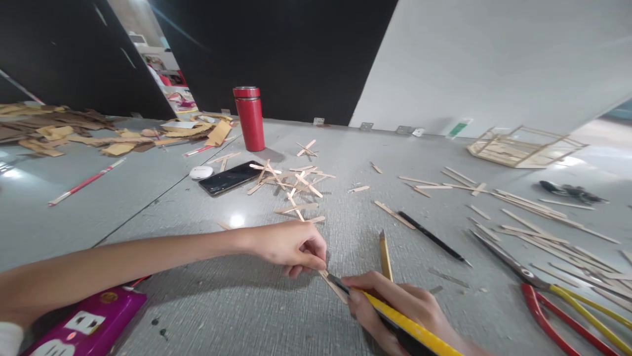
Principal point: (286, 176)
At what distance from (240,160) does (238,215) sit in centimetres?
23.9

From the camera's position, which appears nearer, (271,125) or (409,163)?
(409,163)

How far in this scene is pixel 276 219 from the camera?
1.033 feet

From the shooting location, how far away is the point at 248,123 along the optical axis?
1.493ft

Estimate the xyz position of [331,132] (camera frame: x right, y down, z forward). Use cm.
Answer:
(19.4, -25.3, 69.7)

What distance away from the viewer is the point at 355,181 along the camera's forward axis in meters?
0.415

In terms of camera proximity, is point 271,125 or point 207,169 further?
point 271,125

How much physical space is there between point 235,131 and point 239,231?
1.922 feet

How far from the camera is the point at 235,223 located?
300mm

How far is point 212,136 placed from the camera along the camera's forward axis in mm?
564

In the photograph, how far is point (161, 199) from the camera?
1.140ft

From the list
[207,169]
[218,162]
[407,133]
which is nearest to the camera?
[207,169]

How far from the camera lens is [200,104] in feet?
2.669

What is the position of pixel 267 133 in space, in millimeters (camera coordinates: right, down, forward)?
(-82, -232, 657)

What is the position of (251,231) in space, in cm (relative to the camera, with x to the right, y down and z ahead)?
(-4.6, 9.3, 20.6)

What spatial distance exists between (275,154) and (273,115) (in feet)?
1.325

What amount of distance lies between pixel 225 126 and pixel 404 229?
0.695m

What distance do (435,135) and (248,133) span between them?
822 mm

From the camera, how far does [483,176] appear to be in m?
0.451

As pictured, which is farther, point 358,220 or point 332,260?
point 358,220

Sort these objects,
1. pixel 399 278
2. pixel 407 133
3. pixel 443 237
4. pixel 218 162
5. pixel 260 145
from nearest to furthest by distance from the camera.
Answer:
pixel 399 278, pixel 443 237, pixel 218 162, pixel 260 145, pixel 407 133

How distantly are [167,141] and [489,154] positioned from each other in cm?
108.8

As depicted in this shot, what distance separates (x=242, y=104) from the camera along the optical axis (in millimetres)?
408
